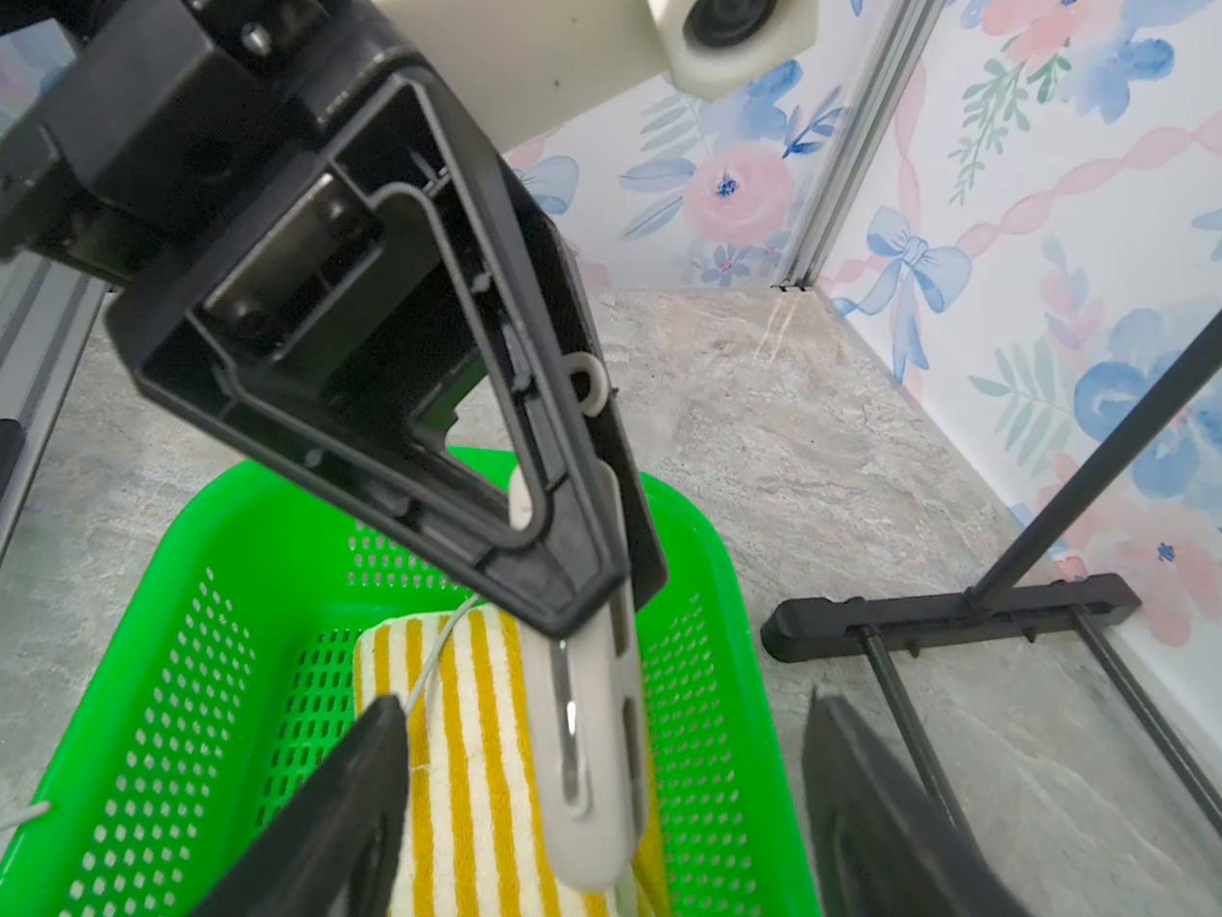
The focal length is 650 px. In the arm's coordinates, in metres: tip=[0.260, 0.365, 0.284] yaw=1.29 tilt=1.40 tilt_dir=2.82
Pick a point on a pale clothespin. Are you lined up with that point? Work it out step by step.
Pale clothespin: pixel (598, 771)
Going straight down, the gripper lands at: (626, 733)
Gap right in the picture ≈ -0.004 m
Gap up in the picture ≈ -0.004 m
Picture right, in the arm's axes = (cos(yaw), sin(yaw)) = (cos(1.29), sin(1.29)) = (0.277, 0.961)
Picture up, in the arm's axes = (-sin(yaw), cos(yaw)) = (-0.961, 0.277)
Move = gap right * picture right + gap up * picture up = -0.004 * (0.277, 0.961) + (-0.004) * (-0.961, 0.277) = (0.003, -0.005) m
Goal = tip + move = (0.260, 0.365) + (0.003, -0.005) = (0.263, 0.360) m
Distance to move = sqrt(0.003^2 + (-0.005)^2) = 0.006 m
Lined up (within 0.02 m)? 0.006 < 0.02, so yes
